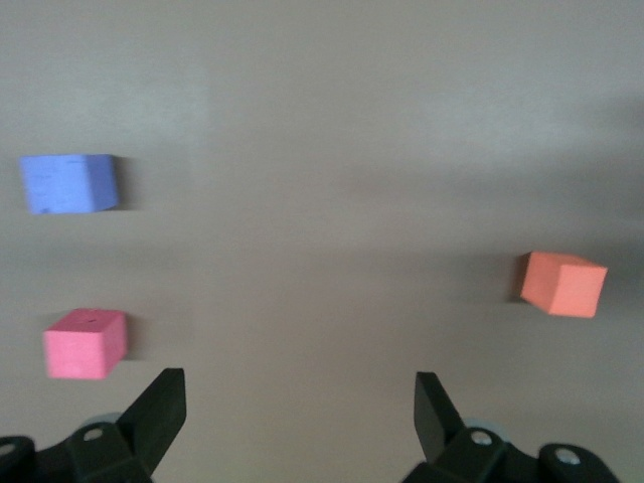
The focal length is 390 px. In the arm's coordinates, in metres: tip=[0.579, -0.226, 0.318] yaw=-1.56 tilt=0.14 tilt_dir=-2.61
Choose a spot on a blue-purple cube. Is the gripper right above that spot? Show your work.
Blue-purple cube: at (63, 183)
Where the gripper would land: (297, 241)
Gap right in the image ≈ -0.233 m
Gap up in the image ≈ 0.080 m
Image right, in the arm's axes = (cos(yaw), sin(yaw)) = (cos(-1.56), sin(-1.56)) = (0.011, -1.000)
Image up, in the arm's axes = (-sin(yaw), cos(yaw)) = (1.000, 0.011)
Move = gap right × image right + gap up × image up = -0.233 × (0.011, -1.000) + 0.080 × (1.000, 0.011) = (0.077, 0.234) m
Target = tip + move = (0.579, -0.226) + (0.077, 0.234) = (0.656, 0.008) m
Length of the move = √(0.077² + 0.234²) = 0.246 m
Lined up (within 0.02 m)? 0.246 ≥ 0.02, so no
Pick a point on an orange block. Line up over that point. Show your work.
Orange block: at (561, 284)
Where the gripper would land: (297, 241)
Gap right in the image ≈ 0.305 m
Gap up in the image ≈ -0.049 m
Image right, in the arm's axes = (cos(yaw), sin(yaw)) = (cos(-1.56), sin(-1.56)) = (0.011, -1.000)
Image up, in the arm's axes = (-sin(yaw), cos(yaw)) = (1.000, 0.011)
Move = gap right × image right + gap up × image up = 0.305 × (0.011, -1.000) + (-0.049) × (1.000, 0.011) = (-0.046, -0.306) m
Target = tip + move = (0.579, -0.226) + (-0.046, -0.306) = (0.533, -0.532) m
Length of the move = √((-0.046)² + (-0.306)²) = 0.309 m
Already lined up (within 0.02 m)? 0.309 ≥ 0.02, so no
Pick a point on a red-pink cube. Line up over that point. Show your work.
Red-pink cube: at (86, 342)
Where the gripper would land: (297, 241)
Gap right in the image ≈ -0.242 m
Gap up in the image ≈ -0.098 m
Image right, in the arm's axes = (cos(yaw), sin(yaw)) = (cos(-1.56), sin(-1.56)) = (0.011, -1.000)
Image up, in the arm's axes = (-sin(yaw), cos(yaw)) = (1.000, 0.011)
Move = gap right × image right + gap up × image up = -0.242 × (0.011, -1.000) + (-0.098) × (1.000, 0.011) = (-0.101, 0.241) m
Target = tip + move = (0.579, -0.226) + (-0.101, 0.241) = (0.478, 0.015) m
Length of the move = √((-0.101)² + 0.241²) = 0.261 m
Already lined up (within 0.02 m)? 0.261 ≥ 0.02, so no
